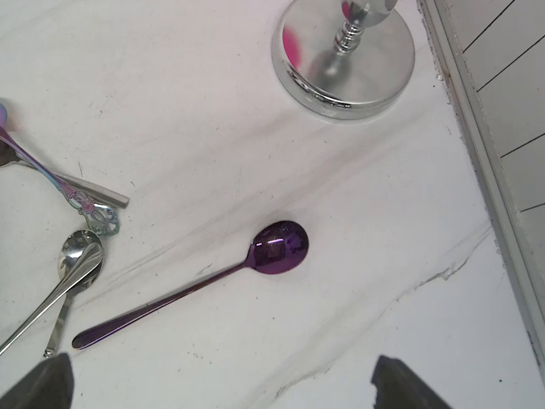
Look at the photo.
point (114, 89) camera depth (centimetres) = 33.2
point (393, 85) depth (from camera) (centimetres) = 36.2
camera depth of point (207, 264) (centimetres) = 30.5
depth at point (411, 96) (centimetres) = 38.5
